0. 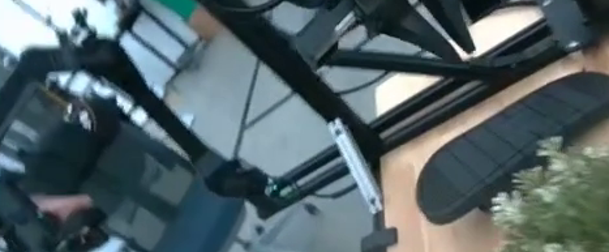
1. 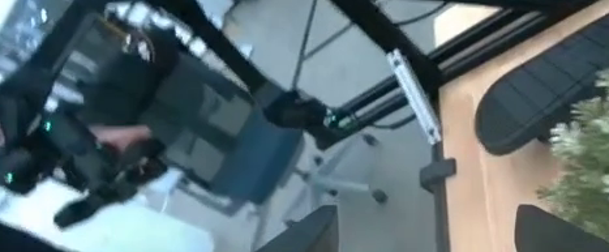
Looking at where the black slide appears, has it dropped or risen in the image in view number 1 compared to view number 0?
Risen.
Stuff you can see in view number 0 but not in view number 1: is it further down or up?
Up.
